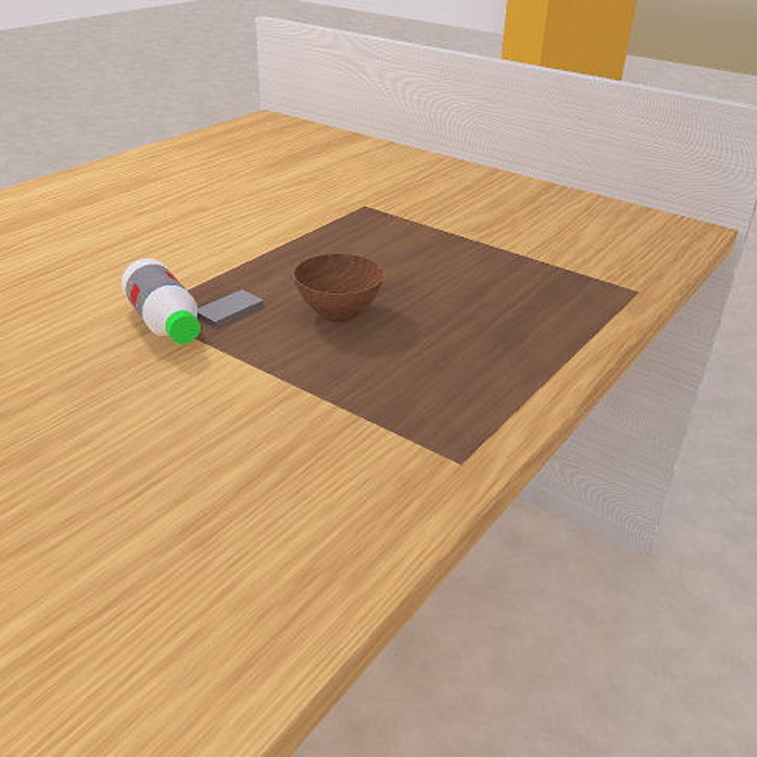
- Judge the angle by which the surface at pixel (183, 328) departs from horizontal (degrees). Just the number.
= 90
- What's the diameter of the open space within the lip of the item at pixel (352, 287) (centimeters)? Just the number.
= 9.0
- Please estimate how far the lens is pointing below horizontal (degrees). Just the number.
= 34
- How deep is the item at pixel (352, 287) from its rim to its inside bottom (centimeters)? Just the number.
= 4.4
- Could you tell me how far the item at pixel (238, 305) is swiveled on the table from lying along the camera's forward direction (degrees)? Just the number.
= 41
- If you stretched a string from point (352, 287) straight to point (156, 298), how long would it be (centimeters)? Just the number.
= 20.9
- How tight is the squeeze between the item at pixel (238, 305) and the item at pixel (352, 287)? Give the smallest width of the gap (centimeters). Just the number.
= 4.7
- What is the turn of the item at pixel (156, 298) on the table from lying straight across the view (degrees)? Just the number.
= 58
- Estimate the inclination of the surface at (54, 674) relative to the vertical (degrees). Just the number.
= 90
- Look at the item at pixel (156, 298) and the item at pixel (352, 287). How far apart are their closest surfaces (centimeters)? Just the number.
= 10.1
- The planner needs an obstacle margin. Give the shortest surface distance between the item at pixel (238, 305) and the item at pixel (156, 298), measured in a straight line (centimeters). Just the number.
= 1.1
